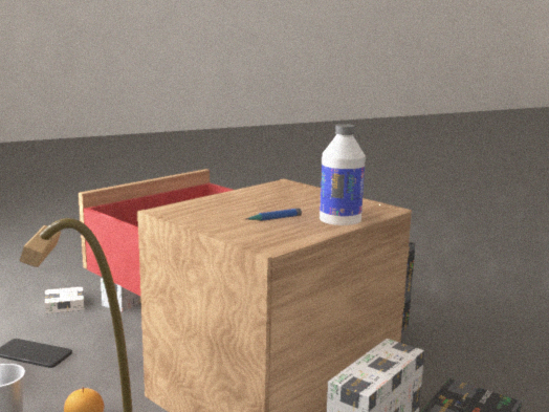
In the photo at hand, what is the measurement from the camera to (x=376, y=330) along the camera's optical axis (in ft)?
3.81

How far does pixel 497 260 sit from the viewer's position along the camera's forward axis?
6.408 feet

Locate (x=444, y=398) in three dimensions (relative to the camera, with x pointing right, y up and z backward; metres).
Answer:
(0.289, -0.327, -1.133)

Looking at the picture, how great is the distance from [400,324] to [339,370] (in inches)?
6.89

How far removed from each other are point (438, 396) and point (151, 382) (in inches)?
19.76

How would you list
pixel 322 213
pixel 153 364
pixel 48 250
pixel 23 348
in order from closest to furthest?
pixel 48 250
pixel 322 213
pixel 153 364
pixel 23 348

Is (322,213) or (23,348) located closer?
(322,213)

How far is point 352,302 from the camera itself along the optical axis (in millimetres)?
1087

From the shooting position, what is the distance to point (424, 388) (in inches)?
49.78

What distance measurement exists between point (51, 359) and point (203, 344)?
1.409 ft

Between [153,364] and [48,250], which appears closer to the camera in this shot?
[48,250]

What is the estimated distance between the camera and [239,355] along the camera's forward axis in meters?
1.00

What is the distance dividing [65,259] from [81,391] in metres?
0.83

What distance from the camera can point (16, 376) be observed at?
1.13m

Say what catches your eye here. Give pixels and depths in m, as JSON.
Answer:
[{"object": "marker", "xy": [276, 215], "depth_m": 1.092}, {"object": "bottle", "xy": [343, 178], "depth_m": 1.054}]

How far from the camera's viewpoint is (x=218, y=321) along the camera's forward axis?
1.02m

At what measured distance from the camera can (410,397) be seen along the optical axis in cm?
94.2

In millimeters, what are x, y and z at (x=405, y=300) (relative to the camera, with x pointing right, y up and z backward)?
(288, -207, -1470)
